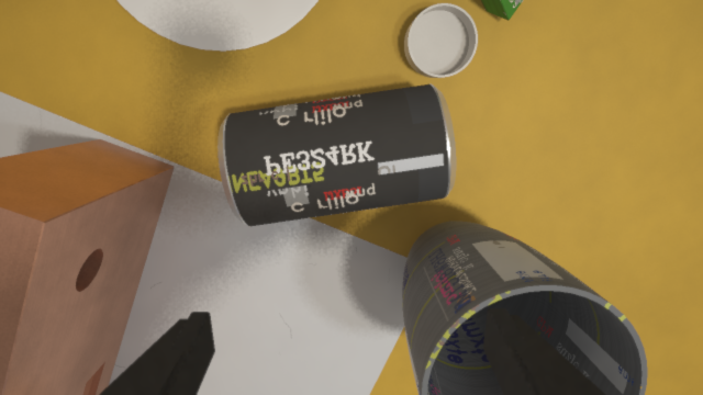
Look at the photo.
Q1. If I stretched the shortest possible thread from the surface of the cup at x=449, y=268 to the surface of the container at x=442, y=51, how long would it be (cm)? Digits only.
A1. 9

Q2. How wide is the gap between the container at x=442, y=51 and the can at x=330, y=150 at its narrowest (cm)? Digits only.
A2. 1

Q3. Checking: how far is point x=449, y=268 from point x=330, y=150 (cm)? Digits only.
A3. 8

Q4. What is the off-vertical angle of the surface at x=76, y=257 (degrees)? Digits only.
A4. 0

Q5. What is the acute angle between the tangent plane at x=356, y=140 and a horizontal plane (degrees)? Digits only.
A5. 19

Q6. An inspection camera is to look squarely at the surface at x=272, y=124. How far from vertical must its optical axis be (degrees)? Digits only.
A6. 48

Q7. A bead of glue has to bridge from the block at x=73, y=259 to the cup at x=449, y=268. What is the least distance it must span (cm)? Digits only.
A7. 15

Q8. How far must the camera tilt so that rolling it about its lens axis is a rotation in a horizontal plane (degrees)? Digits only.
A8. 13

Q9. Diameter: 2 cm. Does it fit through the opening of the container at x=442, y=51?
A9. yes

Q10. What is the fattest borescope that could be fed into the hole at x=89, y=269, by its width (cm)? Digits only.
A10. 2

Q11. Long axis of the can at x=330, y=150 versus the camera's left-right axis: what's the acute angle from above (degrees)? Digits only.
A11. 8

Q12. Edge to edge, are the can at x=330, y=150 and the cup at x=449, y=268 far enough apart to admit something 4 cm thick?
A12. no

